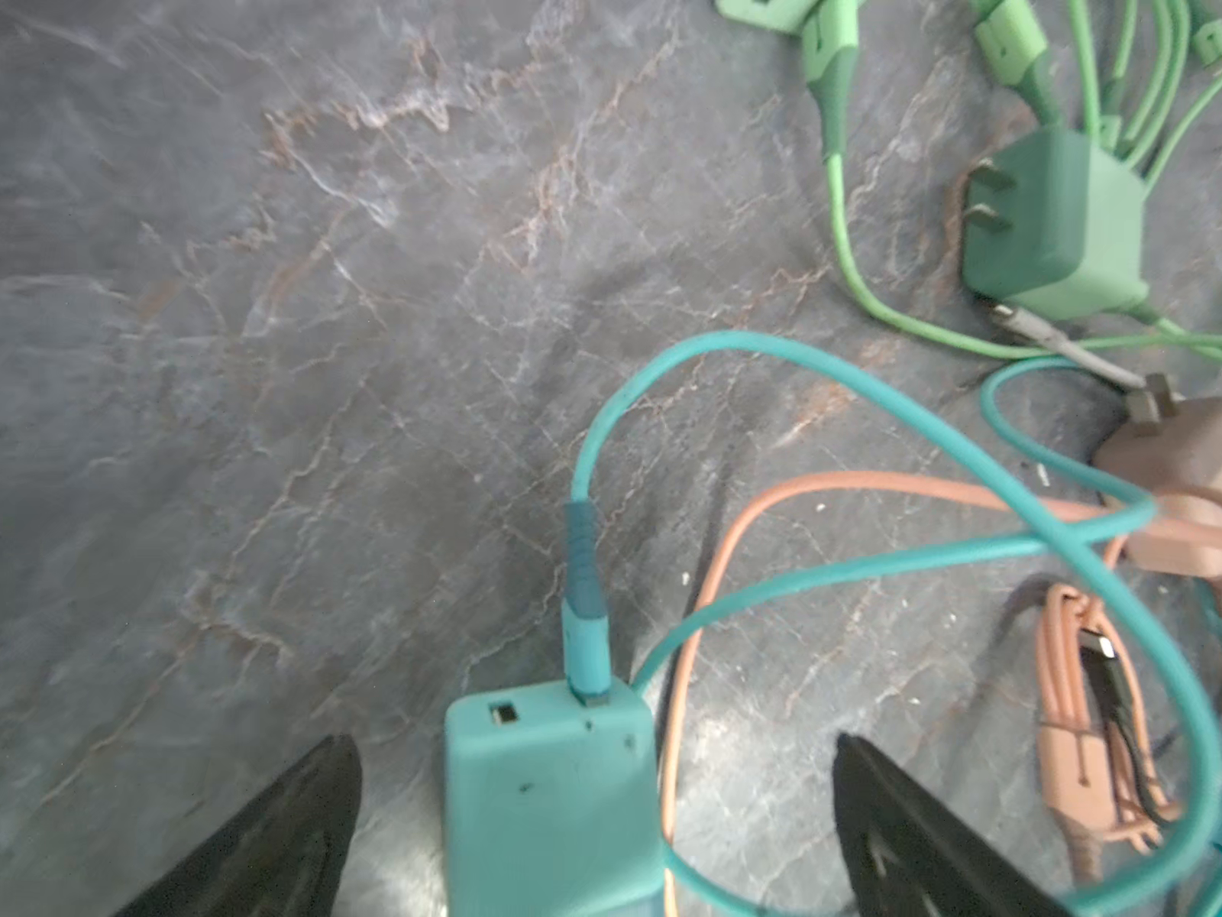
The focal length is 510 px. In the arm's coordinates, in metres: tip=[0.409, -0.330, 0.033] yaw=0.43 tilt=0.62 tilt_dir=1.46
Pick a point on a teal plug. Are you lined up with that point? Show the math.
Teal plug: at (550, 801)
Spot straight below the gripper: (597, 753)
Error right in the image ≈ -0.009 m
Error up in the image ≈ -0.006 m
Image right, in the arm's axes = (cos(yaw), sin(yaw)) = (cos(0.43), sin(0.43)) = (0.909, 0.417)
Image up, in the arm's axes = (-sin(yaw), cos(yaw)) = (-0.417, 0.909)
Move = error right · image right + error up · image up = -0.009 · (0.909, 0.417) + (-0.006) · (-0.417, 0.909) = (-0.006, -0.009) m
New position = tip + move = (0.409, -0.330) + (-0.006, -0.009) = (0.403, -0.339) m
Length of the move = √((-0.006)² + (-0.009)²) = 0.011 m
Lined up (within 0.02 m)? 0.011 < 0.02, so yes
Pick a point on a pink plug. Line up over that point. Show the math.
Pink plug: at (1185, 468)
Spot straight below the gripper: (597, 753)
Error right in the image ≈ 0.207 m
Error up in the image ≈ 0.051 m
Image right, in the arm's axes = (cos(yaw), sin(yaw)) = (cos(0.43), sin(0.43)) = (0.909, 0.417)
Image up, in the arm's axes = (-sin(yaw), cos(yaw)) = (-0.417, 0.909)
Move = error right · image right + error up · image up = 0.207 · (0.909, 0.417) + 0.051 · (-0.417, 0.909) = (0.167, 0.133) m
New position = tip + move = (0.409, -0.330) + (0.167, 0.133) = (0.576, -0.197) m
Length of the move = √(0.167² + 0.133²) = 0.213 m
Lined up to begin with (within 0.02 m)? 0.213 ≥ 0.02, so no
